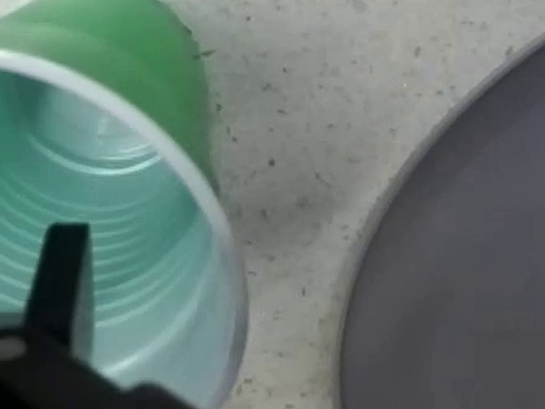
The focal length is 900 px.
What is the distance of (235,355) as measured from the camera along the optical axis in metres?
0.159

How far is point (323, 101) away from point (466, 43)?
0.042m

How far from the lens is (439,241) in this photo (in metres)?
0.277

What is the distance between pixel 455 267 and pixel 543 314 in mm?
32

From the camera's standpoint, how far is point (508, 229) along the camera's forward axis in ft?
0.908

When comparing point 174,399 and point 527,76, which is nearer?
point 174,399

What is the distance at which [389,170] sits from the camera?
10.73 inches

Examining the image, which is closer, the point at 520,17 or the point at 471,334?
the point at 520,17

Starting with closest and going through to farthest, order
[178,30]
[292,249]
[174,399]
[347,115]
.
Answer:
[174,399], [178,30], [347,115], [292,249]

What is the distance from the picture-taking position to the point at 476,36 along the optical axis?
0.253 metres

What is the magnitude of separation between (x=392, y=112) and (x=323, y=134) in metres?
0.020

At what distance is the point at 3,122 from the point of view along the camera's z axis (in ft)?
0.812

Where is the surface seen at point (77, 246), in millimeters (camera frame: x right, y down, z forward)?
(-31, 7, 143)

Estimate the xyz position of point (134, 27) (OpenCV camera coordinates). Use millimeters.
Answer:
(-31, -40, 199)

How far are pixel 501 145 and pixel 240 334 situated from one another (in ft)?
0.431

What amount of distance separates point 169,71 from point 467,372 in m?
0.159

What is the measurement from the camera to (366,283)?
0.276m

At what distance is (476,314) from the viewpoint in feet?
0.953

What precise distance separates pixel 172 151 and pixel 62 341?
0.036m

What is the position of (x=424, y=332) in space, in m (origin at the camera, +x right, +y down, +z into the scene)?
(0.046, 0.040, 0.292)

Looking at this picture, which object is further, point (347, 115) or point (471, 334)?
point (471, 334)

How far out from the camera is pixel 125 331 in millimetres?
204

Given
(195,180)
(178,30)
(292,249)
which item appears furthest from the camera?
(292,249)
